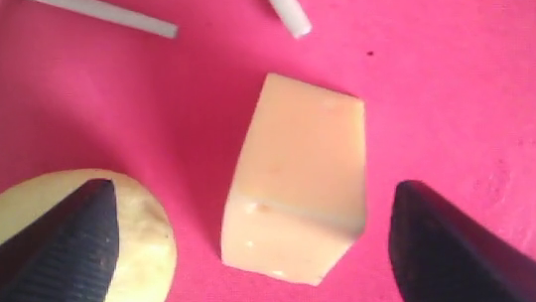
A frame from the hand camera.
With the camera held level facing north, which way from centre lies the lemon at (144, 250), west or east?
(1) west (2) east
1
Which side edge of the image does the lemon at (144, 250) manage to be nearer to than the cheese wedge at (299, 172), left or right?
(1) left (2) right
1
